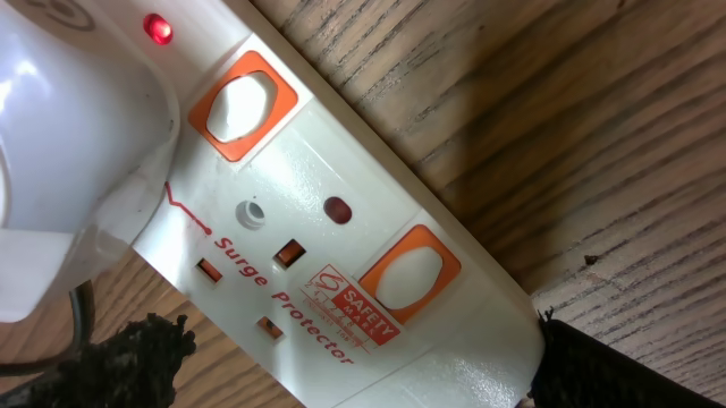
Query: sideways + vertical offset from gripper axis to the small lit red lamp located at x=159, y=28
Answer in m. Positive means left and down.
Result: 0.044, -0.072
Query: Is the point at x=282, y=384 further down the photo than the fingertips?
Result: yes
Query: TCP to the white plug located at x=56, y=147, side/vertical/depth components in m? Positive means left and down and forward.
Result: 0.046, -0.055, -0.018
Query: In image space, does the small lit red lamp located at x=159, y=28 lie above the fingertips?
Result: yes
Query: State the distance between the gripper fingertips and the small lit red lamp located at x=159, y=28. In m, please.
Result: 0.086
